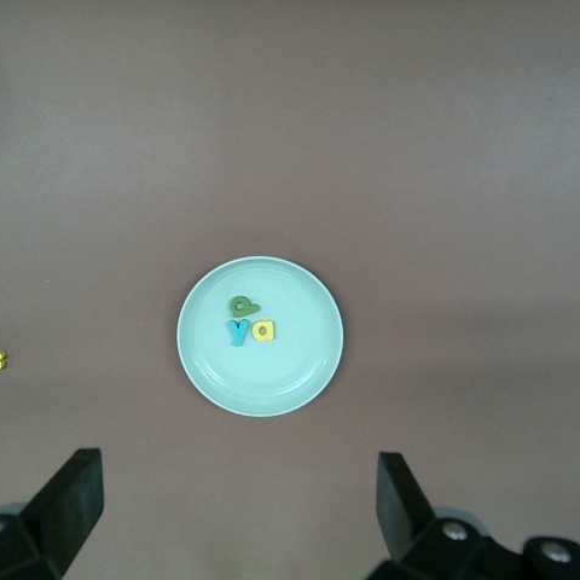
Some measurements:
(1) Gripper pointing at the blue plate at pixel (265, 359) with under 1 in of offset from its axis? Write 1 for yes and 0 for no.
Solution: 0
(2) Quick check: fingertips to the blue plate at pixel (265, 359), along the approach axis, how far? In inches, please. Roughly is fine. Just the number.
Solution: 16
